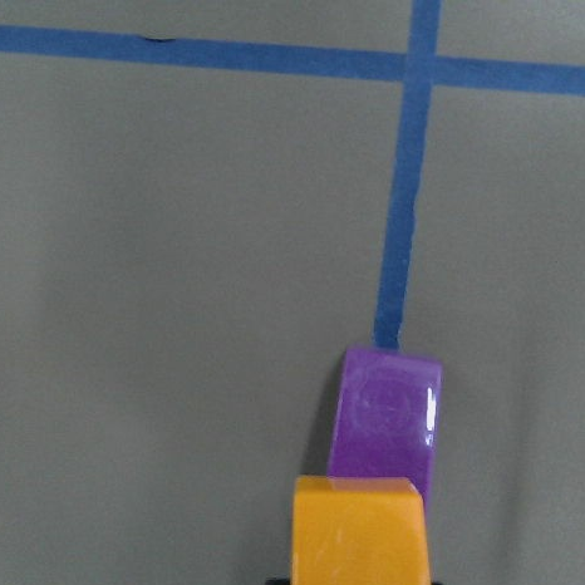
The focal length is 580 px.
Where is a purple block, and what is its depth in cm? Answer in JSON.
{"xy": [388, 407], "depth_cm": 19.0}
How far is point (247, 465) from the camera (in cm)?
21.4
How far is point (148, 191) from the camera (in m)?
0.216
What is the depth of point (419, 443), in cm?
18.9
